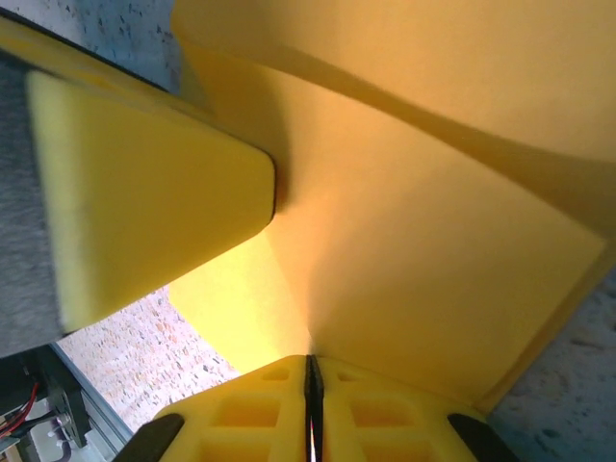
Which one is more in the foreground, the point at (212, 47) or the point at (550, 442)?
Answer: the point at (550, 442)
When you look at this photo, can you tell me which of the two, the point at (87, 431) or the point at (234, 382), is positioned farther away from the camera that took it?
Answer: the point at (87, 431)
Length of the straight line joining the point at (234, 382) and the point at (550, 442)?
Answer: 2.2 inches
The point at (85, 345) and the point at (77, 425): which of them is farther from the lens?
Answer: the point at (77, 425)
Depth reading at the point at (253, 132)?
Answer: 3.3 inches
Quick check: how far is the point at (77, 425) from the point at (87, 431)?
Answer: 0.5 inches
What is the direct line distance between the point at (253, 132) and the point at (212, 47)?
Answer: 0.9 inches
